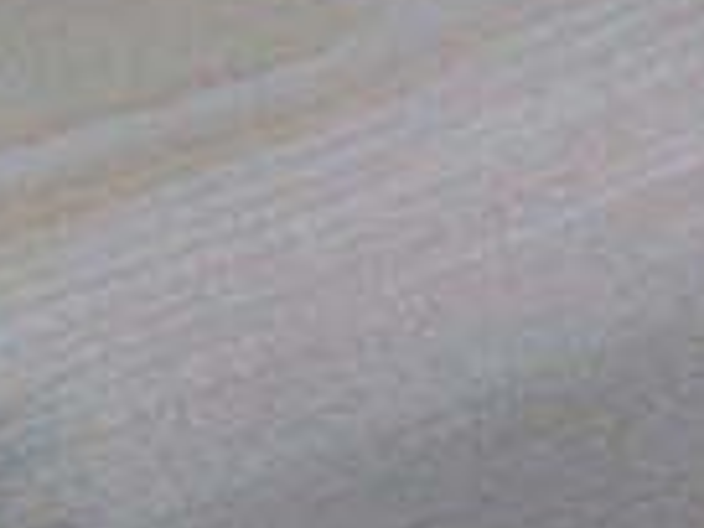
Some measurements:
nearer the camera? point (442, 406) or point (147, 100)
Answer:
Between point (147, 100) and point (442, 406), the nearer to the camera turns out to be point (442, 406).
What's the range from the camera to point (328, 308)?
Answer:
Seen from the camera, point (328, 308) lies at a depth of 4.5 in.
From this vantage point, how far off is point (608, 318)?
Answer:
From the lens, point (608, 318) is about 4.4 in away.
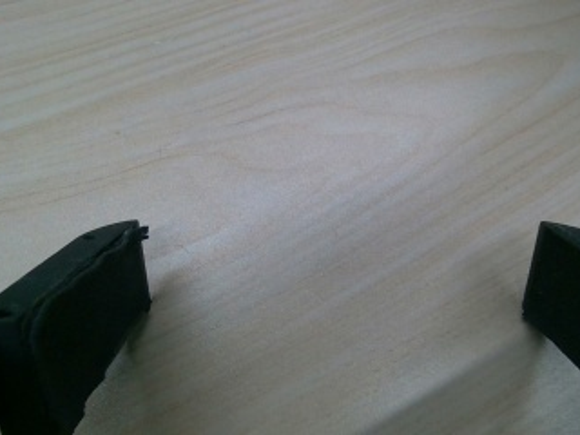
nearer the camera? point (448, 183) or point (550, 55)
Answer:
Between point (550, 55) and point (448, 183), the nearer to the camera turns out to be point (448, 183).
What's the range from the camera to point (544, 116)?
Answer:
Seen from the camera, point (544, 116) lies at a depth of 4.8 in.
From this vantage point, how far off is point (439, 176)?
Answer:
From the lens, point (439, 176) is about 4.4 in away.
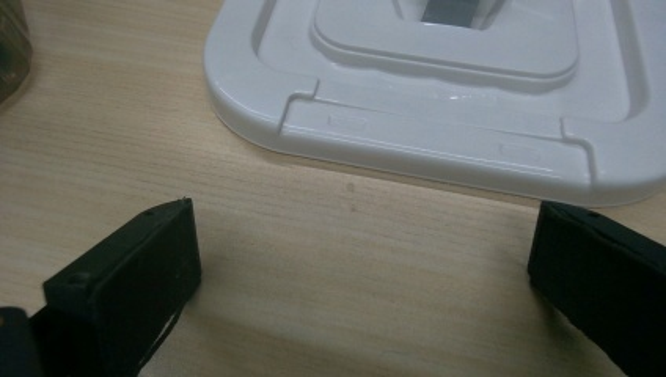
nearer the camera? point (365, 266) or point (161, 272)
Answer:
Between point (161, 272) and point (365, 266), the nearer to the camera turns out to be point (161, 272).
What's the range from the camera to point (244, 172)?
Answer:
Seen from the camera, point (244, 172) lies at a depth of 4.3 in.
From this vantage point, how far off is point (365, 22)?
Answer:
From the lens, point (365, 22) is about 5.0 in away.
